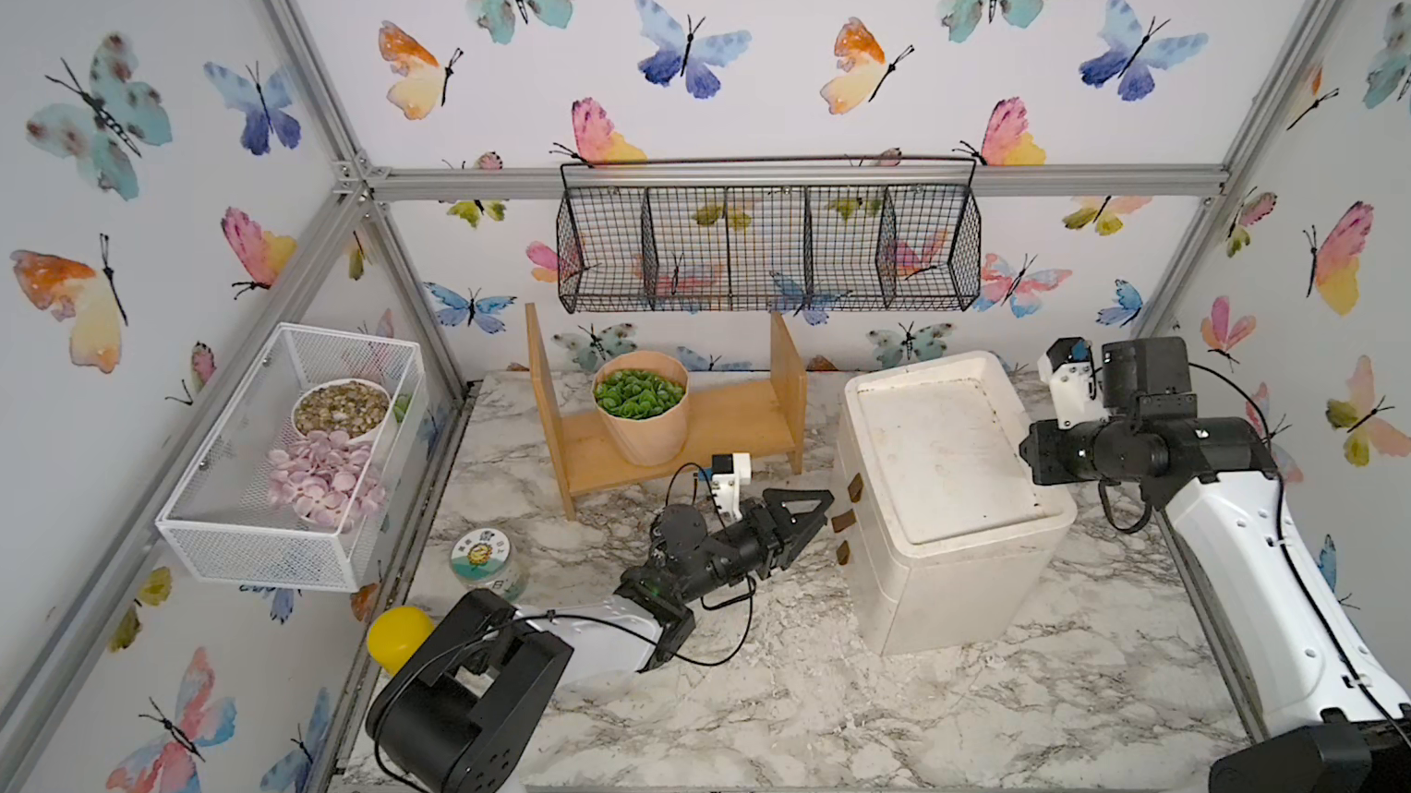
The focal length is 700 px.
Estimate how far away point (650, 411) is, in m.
0.93
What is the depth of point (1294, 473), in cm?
86.4
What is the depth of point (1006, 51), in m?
0.85
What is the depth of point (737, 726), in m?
0.86
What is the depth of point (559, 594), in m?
0.98
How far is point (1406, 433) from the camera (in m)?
0.71
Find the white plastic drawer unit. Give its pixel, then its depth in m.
(954, 547), 0.731 m
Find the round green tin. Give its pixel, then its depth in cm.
(479, 555), 92.1 cm
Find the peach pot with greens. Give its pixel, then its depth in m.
(642, 397), 0.938 m
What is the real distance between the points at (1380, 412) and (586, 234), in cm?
97.4
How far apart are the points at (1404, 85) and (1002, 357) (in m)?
0.47
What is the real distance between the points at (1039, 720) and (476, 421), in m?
0.97
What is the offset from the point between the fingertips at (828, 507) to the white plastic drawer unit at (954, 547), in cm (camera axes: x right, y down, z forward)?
12.4, 3.7, -7.4
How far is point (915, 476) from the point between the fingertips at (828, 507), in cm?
10.7
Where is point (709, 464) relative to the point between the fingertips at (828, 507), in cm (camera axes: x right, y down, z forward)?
-13.8, -4.9, 0.5
